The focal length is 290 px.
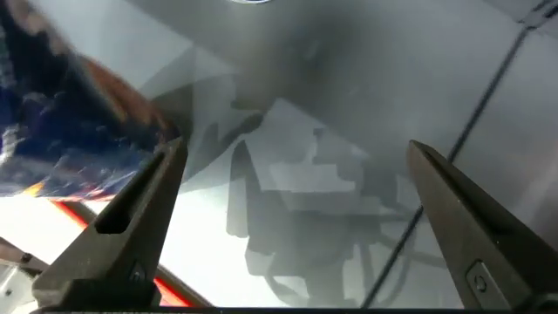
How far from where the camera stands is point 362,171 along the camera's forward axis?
0.20m

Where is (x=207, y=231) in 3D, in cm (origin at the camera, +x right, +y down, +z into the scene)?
(-4.7, 5.0, 19.3)

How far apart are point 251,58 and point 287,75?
0.03 metres

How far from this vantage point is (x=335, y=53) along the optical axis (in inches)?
9.01

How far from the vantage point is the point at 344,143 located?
0.687ft

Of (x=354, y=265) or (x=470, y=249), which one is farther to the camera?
(x=354, y=265)

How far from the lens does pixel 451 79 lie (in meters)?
0.22

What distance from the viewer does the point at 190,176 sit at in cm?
20.3

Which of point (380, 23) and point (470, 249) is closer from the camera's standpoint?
point (470, 249)

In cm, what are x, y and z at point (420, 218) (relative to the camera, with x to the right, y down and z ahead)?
(9.9, 4.2, 19.6)

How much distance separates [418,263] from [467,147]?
0.09 metres

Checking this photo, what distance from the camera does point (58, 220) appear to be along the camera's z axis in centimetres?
19.7

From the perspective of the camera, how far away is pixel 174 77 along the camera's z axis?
225mm

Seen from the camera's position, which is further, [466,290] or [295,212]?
[295,212]

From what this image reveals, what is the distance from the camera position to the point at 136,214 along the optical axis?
0.08 m

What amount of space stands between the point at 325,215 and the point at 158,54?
7.19 inches

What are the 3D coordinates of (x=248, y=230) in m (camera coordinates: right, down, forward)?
(-0.019, 0.049, 0.193)

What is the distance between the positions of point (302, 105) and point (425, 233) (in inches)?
4.94

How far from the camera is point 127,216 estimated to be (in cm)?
8.6

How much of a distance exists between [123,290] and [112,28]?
0.802ft

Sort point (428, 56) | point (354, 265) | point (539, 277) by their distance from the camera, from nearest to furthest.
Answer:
point (539, 277), point (354, 265), point (428, 56)

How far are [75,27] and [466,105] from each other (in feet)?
1.07

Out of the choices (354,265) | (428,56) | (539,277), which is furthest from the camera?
(428,56)
